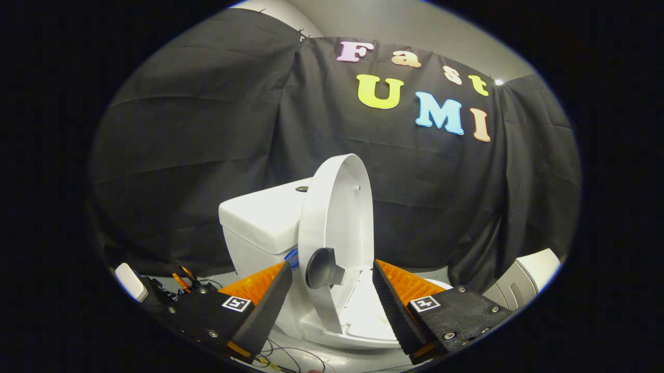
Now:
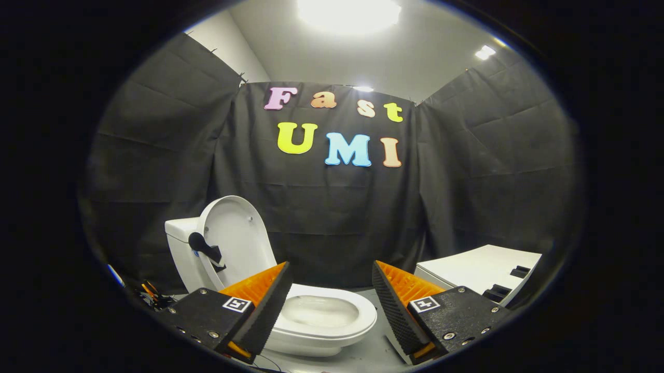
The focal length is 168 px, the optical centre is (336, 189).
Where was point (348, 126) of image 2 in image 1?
[437, 89]
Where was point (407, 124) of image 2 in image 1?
[492, 100]
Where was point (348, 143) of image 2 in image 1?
[440, 106]
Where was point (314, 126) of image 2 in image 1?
[400, 82]
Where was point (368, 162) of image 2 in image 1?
[461, 131]
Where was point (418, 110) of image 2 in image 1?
[502, 90]
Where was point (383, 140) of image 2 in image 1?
[472, 110]
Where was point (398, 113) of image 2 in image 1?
[483, 87]
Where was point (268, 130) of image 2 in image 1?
[345, 81]
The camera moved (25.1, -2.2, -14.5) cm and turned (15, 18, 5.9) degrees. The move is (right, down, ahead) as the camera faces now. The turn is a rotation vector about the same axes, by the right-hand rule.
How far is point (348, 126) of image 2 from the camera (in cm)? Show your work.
In image 1: (437, 89)
Lens distortion: too large to triangulate
Depth ≈ 135.4 cm
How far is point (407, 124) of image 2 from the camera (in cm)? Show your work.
In image 1: (492, 100)
Lens distortion: too large to triangulate
Depth ≈ 137.4 cm
